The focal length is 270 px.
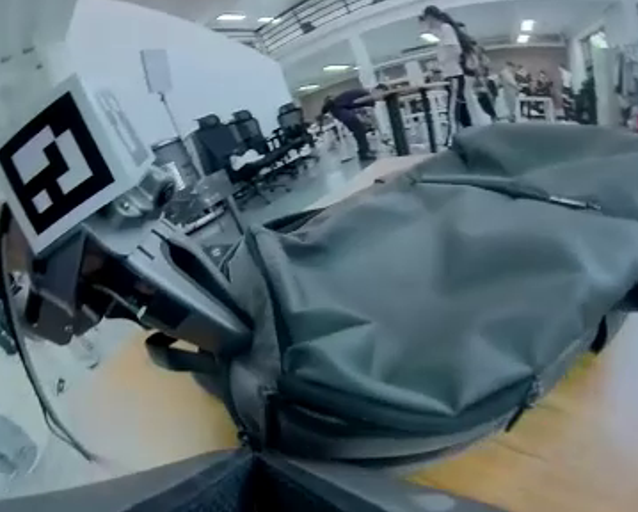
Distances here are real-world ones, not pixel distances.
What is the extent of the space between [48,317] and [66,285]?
40 millimetres

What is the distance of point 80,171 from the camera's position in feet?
0.326

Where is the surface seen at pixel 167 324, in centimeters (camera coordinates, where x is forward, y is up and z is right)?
(14.0, -3.9, -9.0)

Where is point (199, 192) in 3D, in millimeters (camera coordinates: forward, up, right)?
(1398, 370, -634)

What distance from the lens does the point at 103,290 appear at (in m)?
0.128

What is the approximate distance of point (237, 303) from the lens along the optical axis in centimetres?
20.3

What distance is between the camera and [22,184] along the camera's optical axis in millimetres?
87

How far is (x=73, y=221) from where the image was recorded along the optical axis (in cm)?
10.1

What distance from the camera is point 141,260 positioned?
12.9 cm

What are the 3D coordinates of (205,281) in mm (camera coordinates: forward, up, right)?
(204, -18, -91)

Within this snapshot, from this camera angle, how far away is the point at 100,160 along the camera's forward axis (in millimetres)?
103

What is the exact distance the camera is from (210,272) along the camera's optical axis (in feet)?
0.674

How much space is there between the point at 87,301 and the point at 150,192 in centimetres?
8.2

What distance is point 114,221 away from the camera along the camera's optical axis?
0.124 metres
